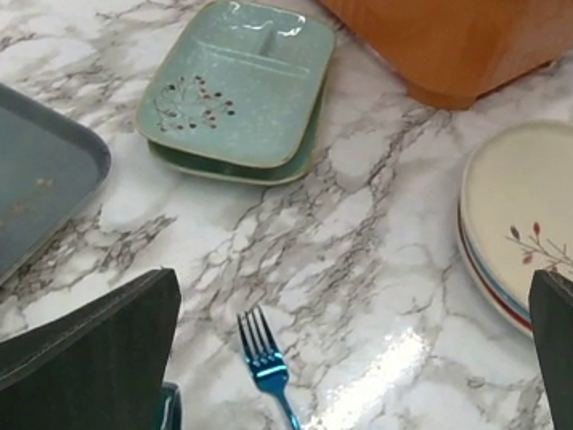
Between the surface at (559, 390) and the surface at (379, 395), the distance is 330 mm.
Looking through the camera, the surface at (559, 390) is about 121 mm away.
In terms of distance to the camera, between the surface at (543, 92) and the surface at (379, 395) the larger belongs to the surface at (543, 92).
The distance between the camera and the surface at (458, 0) comes out to 501 mm.
Checking the surface at (7, 4) against the surface at (432, 405), the one with less depth is the surface at (432, 405).
